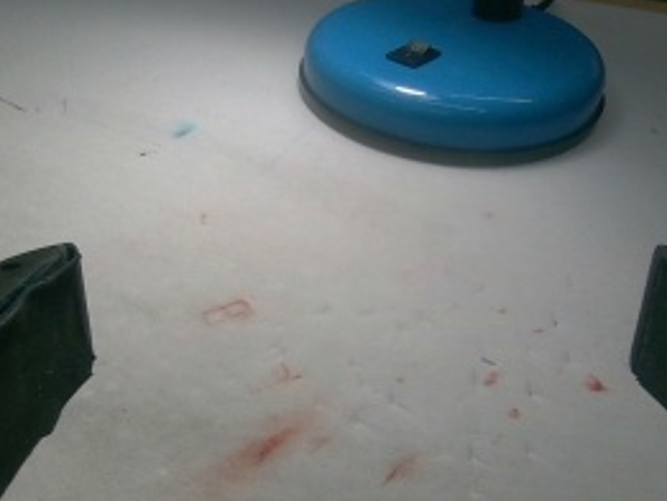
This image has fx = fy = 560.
Operator: camera to the point at (21, 397) distance pls
a) 7 cm
b) 3 cm
c) 2 cm
Robot: a)
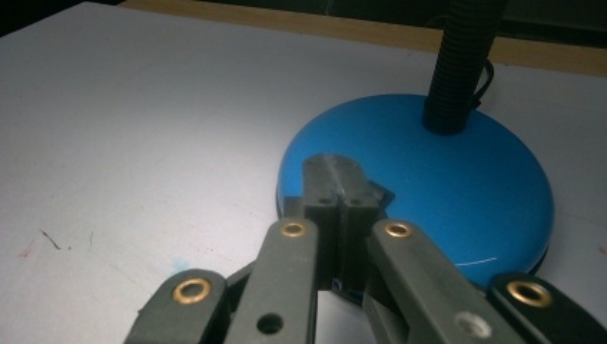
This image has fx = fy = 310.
Operator: camera to the point at (351, 324) distance pls
a) 14 cm
b) 7 cm
Robot: a)
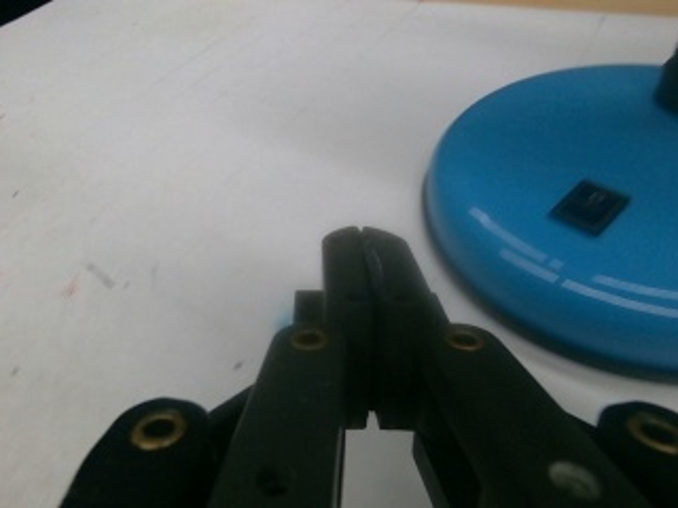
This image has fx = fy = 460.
Operator: camera to the point at (445, 92) distance pls
a) 3 cm
b) 6 cm
c) 12 cm
d) 25 cm
Robot: d)
